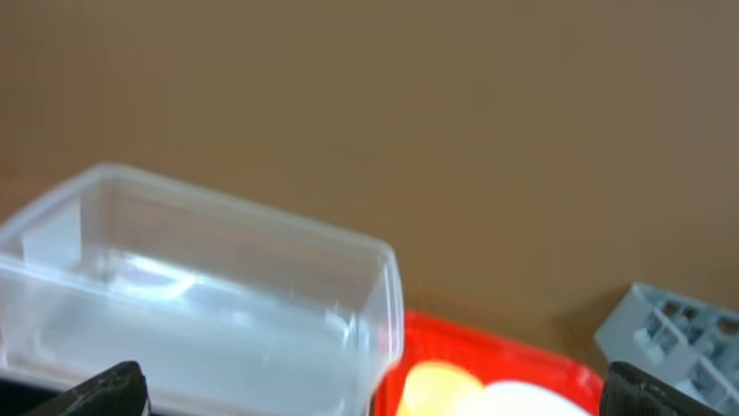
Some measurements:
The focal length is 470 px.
Estimate depth: the spot at pixel (661,100). Use cm. Number only.
Answer: 57.0
nearer the camera? the spot at pixel (219,413) or the spot at pixel (360,176)
Answer: spot at pixel (219,413)
Depth to the spot at pixel (490,13), please. Use cm. Number only.
Answer: 53.1
Which is farther away in this picture, the spot at pixel (538,380) or the spot at pixel (6,351)?
Answer: spot at pixel (538,380)
Check: the spot at pixel (587,56) nearer than 28 centimeters to camera?
Answer: nope
Compute the norm of the vector from the spot at pixel (661,100) to the spot at pixel (360,176). Use cm. Number only.
Answer: 38.7
How distant is the spot at pixel (6,351) from the spot at pixel (219,413)? Use cm. Number only.
Answer: 17.1
